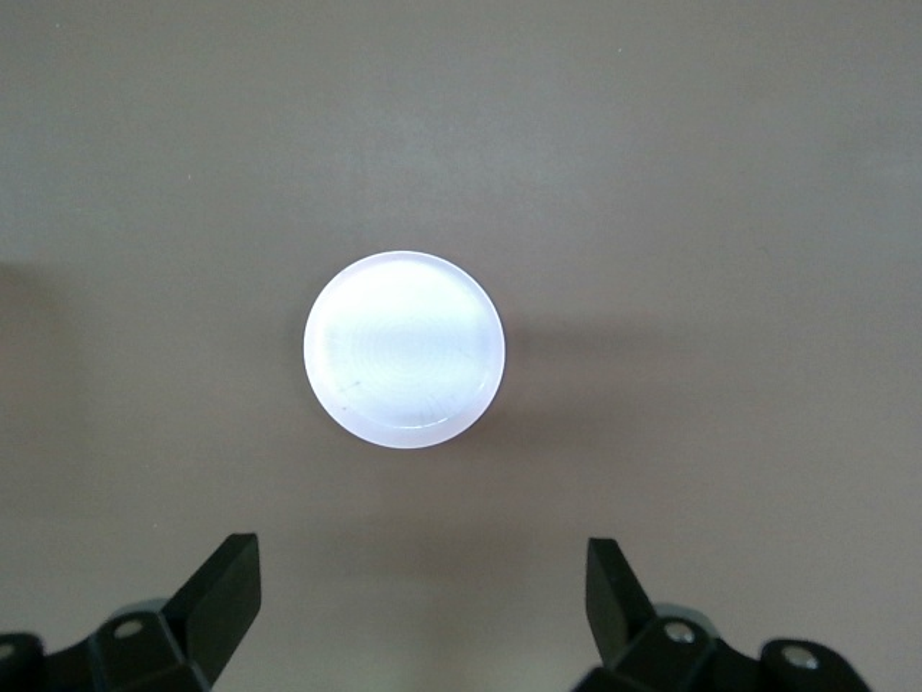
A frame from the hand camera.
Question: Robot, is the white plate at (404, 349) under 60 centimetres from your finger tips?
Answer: Yes.

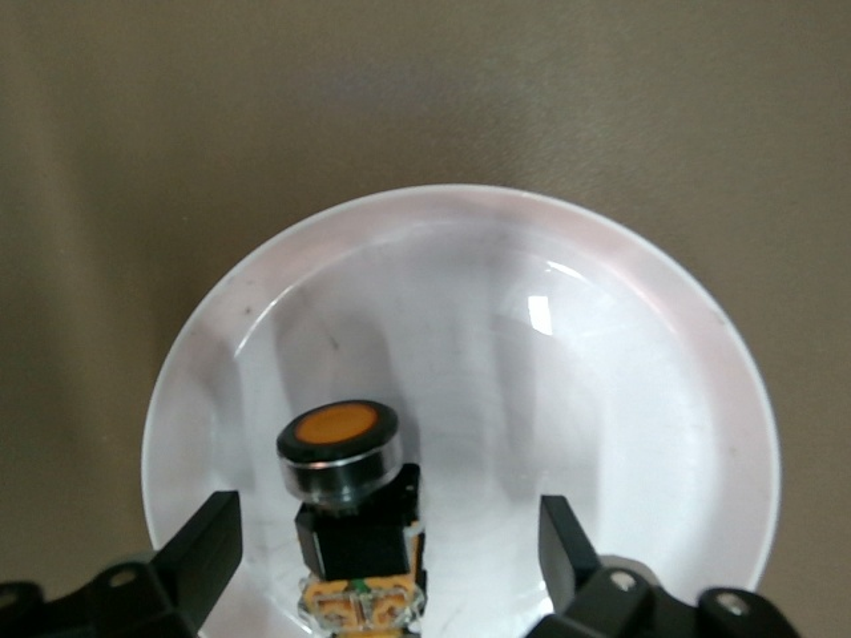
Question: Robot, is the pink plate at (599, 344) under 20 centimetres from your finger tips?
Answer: Yes.

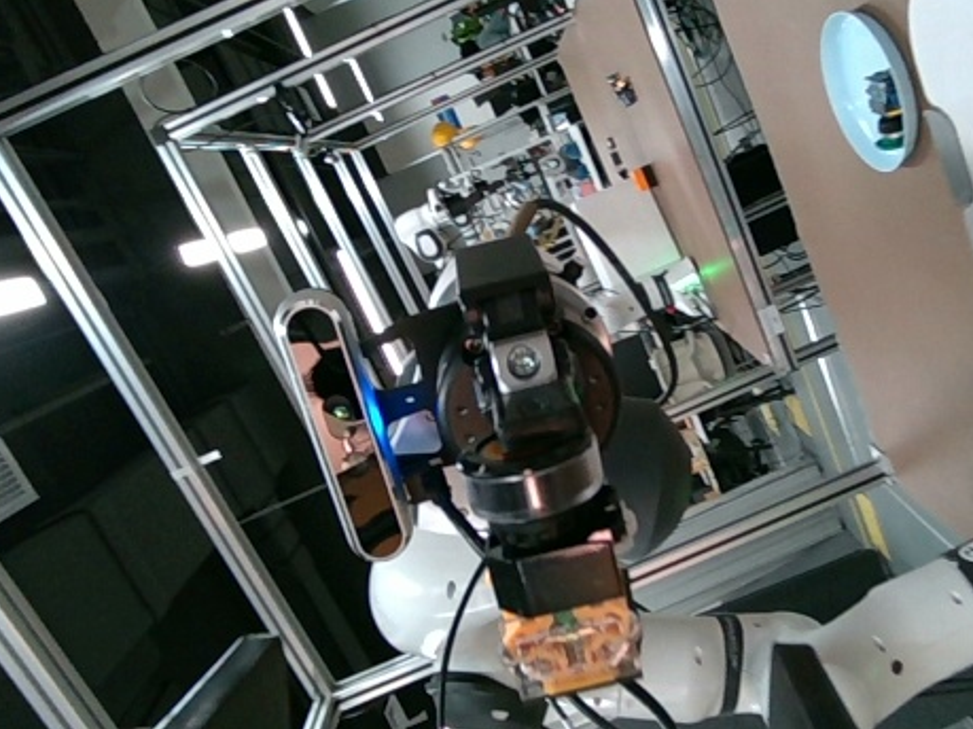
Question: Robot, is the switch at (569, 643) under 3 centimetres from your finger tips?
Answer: No.

